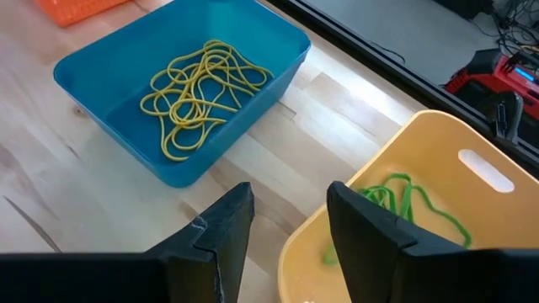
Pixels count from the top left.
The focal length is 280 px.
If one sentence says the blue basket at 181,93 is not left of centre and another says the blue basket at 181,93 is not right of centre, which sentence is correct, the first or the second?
The second.
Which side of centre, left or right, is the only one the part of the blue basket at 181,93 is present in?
Left.
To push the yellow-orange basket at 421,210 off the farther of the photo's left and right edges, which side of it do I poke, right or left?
Right.
